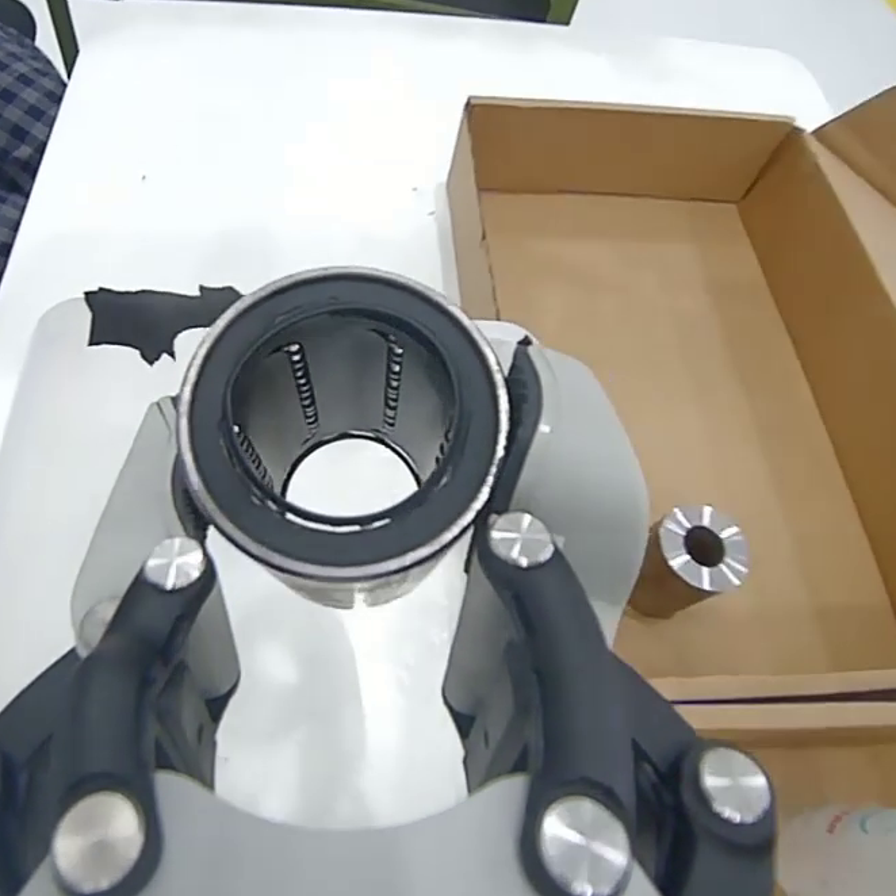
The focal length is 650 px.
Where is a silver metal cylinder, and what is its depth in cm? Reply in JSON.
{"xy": [696, 551], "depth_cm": 27.0}
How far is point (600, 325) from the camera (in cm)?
37.4
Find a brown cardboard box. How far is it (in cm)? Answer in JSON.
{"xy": [834, 348], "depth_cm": 34.6}
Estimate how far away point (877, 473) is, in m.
0.315
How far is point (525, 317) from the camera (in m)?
0.373
